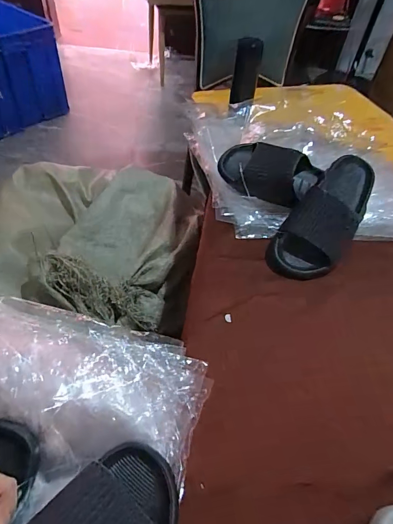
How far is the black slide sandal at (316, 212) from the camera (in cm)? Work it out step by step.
Edge pixels: (366, 161), (286, 277)
Real span ≈ 23.7 cm
Span in pixels = √((366 - 286)² + (277 - 161)²) = 141 px
Focal length ≈ 340 px
Distance = focal length × real span / span in pixels = 340 × 23.7 / 141 = 57.1 cm
